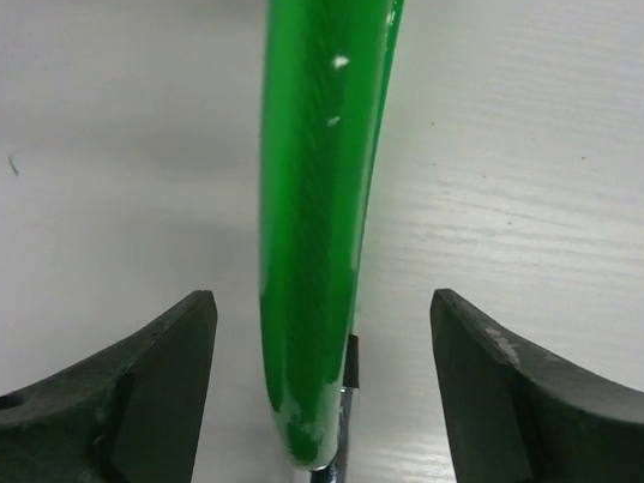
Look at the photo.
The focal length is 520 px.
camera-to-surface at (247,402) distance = 8.0 inches
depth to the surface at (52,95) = 9.0 inches
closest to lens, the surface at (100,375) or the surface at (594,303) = The surface at (100,375)
